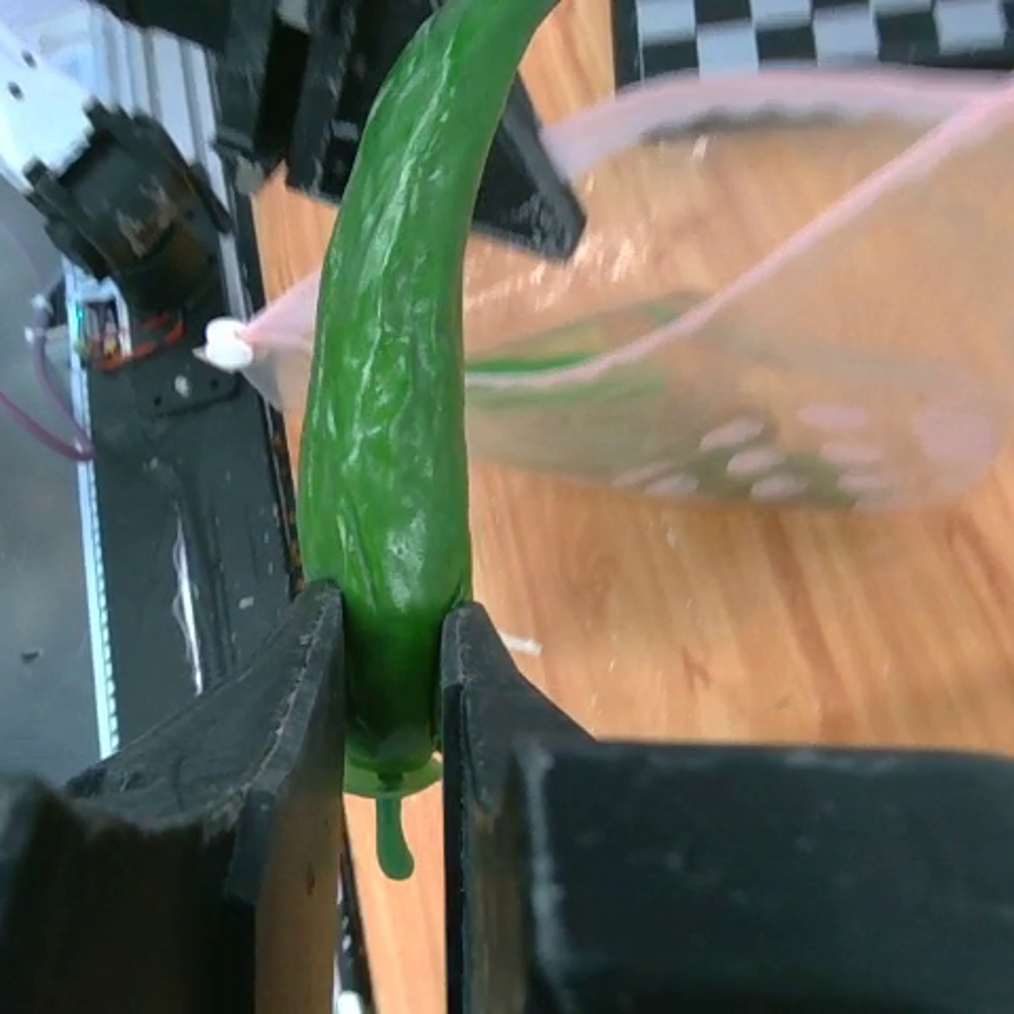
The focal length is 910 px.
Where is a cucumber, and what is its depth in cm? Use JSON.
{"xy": [385, 444], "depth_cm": 13.6}
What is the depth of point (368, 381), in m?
0.14
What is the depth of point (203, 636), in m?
0.54
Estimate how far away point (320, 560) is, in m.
0.14
